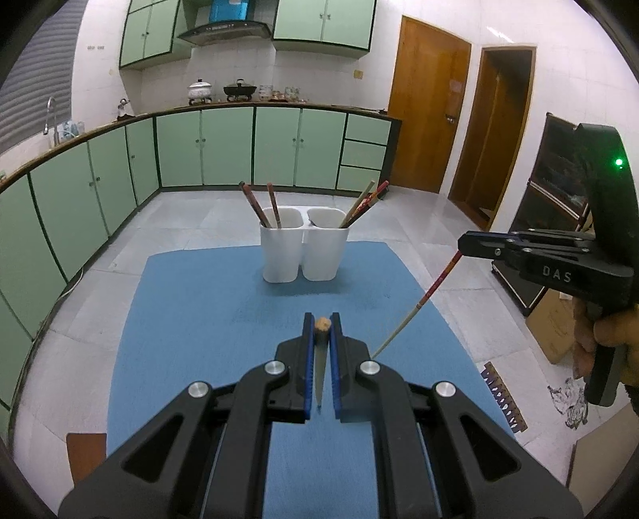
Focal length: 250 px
Tell me how far into the scene point x=385, y=211 sits, measured from the camera. Measure in cm. -> Estimated at 204 cm.
Tell me how far into the scene point x=315, y=99 sits, measured from the camera. Measure in cm. -> Estimated at 204 cm.
Tell me how far into the scene point x=318, y=196 sits, measured from the camera. Measure in cm. -> Estimated at 210 cm.
